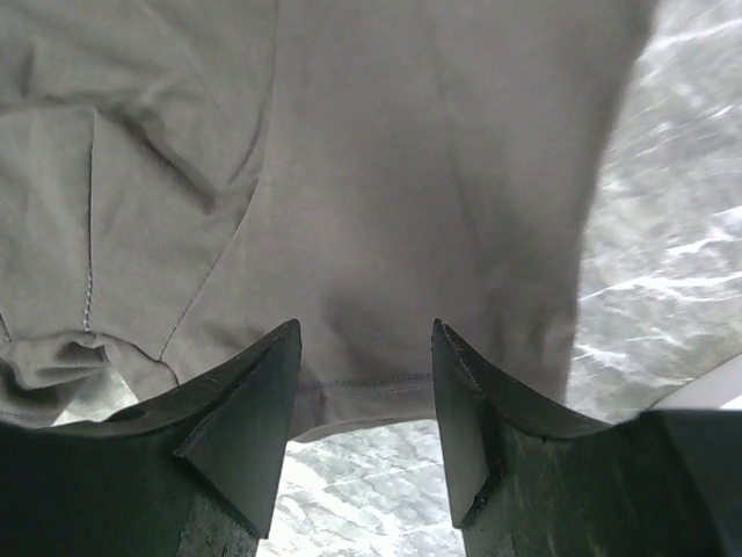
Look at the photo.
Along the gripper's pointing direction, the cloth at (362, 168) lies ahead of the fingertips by 4.5 centimeters.
